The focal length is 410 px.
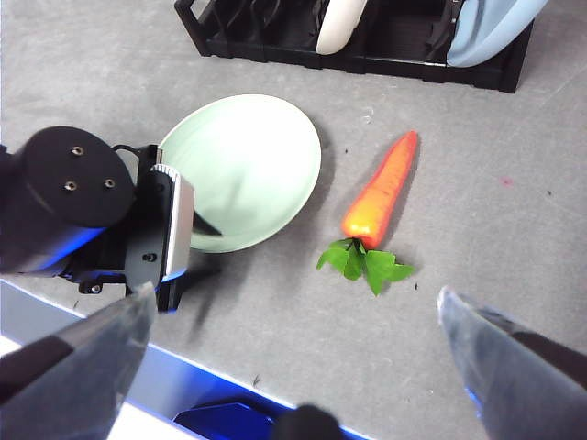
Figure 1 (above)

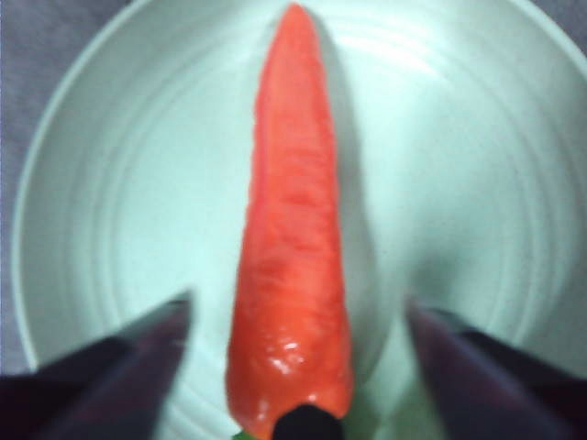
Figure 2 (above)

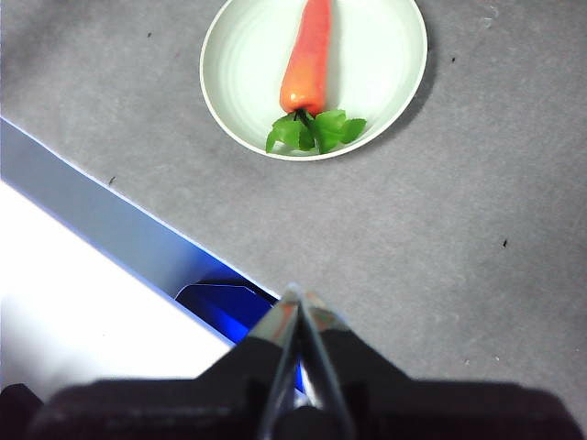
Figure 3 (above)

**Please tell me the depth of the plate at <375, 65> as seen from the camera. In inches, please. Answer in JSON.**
{"result_in": 14.6}

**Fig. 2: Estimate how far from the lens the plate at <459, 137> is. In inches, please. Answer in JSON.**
{"result_in": 5.7}

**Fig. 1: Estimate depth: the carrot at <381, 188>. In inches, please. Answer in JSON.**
{"result_in": 15.0}

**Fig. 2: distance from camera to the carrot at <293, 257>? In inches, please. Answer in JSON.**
{"result_in": 4.7}

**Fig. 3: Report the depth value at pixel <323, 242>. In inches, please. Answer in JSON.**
{"result_in": 13.4}

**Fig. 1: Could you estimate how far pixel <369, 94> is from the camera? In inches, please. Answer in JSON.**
{"result_in": 18.7}

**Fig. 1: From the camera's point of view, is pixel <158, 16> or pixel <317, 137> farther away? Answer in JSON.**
{"result": "pixel <158, 16>"}

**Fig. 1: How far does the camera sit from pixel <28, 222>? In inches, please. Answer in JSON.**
{"result_in": 7.7}

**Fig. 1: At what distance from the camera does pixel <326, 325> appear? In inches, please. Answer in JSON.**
{"result_in": 14.5}

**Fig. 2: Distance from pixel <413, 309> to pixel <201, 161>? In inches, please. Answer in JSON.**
{"result_in": 3.7}

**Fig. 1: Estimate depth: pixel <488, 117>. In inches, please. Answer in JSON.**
{"result_in": 16.8}

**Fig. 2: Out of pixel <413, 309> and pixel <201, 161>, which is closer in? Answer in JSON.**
{"result": "pixel <413, 309>"}

